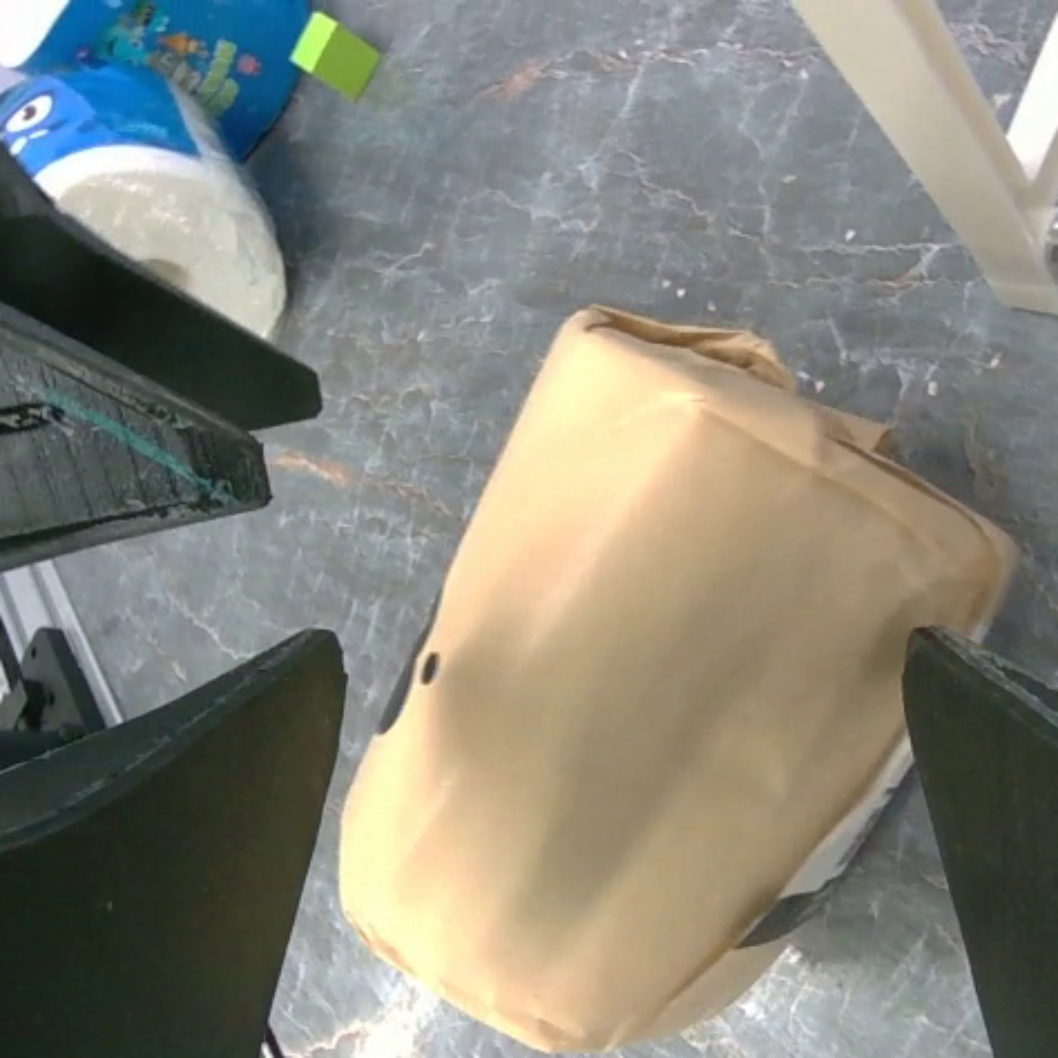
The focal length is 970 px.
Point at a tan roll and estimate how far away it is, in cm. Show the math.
Pixel: (632, 768)
Endpoints: (471, 1014), (815, 404)
Size in the image = sqrt((815 - 471)^2 + (1014 - 404)^2) = 700 px
Real size ≈ 11.3 cm
Depth = focal length * real size / size in the image = 970 * 11.3 / 700 = 15.7 cm
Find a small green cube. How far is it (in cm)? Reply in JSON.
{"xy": [338, 56], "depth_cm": 42.0}
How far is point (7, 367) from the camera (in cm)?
15.4
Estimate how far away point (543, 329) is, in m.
0.327
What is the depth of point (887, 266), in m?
0.252
